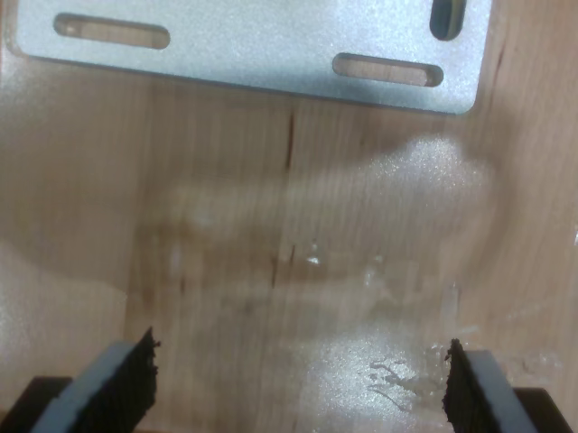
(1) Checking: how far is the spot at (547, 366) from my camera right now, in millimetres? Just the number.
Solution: 177
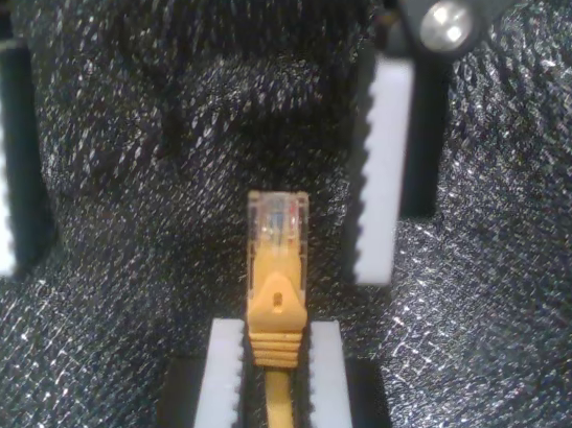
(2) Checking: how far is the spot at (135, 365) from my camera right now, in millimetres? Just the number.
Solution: 399
